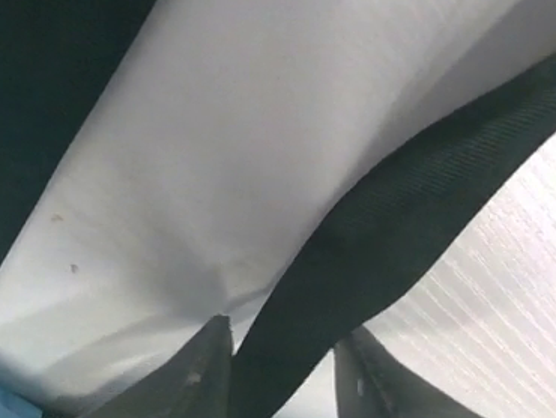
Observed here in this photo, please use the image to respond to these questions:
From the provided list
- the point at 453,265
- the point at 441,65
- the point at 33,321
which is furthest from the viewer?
the point at 33,321

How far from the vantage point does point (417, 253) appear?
0.402ft

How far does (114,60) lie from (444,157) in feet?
0.20

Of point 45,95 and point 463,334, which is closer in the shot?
point 45,95

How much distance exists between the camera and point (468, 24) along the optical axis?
0.306 feet

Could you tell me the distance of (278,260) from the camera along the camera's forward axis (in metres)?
0.13

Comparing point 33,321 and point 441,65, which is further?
point 33,321

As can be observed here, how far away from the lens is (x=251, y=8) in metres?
0.09

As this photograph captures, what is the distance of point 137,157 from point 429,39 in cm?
5.8

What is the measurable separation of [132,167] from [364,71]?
49 mm

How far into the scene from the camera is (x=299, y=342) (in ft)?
0.48

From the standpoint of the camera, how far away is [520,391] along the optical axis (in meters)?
0.17

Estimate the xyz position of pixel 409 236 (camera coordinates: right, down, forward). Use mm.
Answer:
(27, 6, 119)

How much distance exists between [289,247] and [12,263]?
2.63 inches

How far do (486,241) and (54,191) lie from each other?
92mm

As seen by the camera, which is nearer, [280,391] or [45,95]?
[45,95]

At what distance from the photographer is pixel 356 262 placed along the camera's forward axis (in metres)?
0.12

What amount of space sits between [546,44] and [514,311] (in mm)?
71

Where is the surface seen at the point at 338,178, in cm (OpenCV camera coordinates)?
(1.2, -0.6, 11.6)

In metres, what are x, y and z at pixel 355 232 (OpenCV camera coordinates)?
(0.016, 0.005, 0.120)

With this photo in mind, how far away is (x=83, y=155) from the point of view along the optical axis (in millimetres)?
116

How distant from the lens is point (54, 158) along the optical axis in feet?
0.39

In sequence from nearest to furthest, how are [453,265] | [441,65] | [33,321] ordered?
1. [441,65]
2. [453,265]
3. [33,321]
